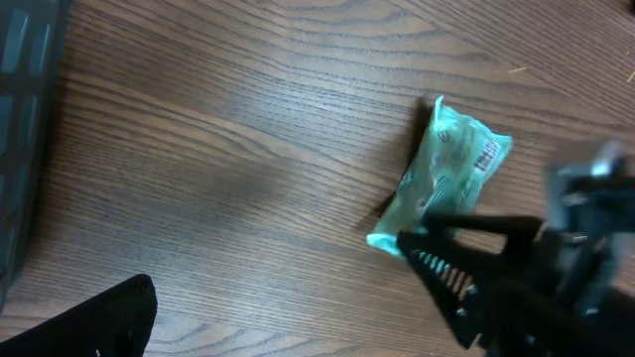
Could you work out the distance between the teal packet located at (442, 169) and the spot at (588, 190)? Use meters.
0.108
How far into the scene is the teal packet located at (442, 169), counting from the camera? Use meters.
0.245
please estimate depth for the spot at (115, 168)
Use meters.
0.220
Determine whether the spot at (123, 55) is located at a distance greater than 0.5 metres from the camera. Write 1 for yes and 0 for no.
0
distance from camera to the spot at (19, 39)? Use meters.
0.141
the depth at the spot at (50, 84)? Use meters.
0.195
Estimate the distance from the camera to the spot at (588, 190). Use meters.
0.141
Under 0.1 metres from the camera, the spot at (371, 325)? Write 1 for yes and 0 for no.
0
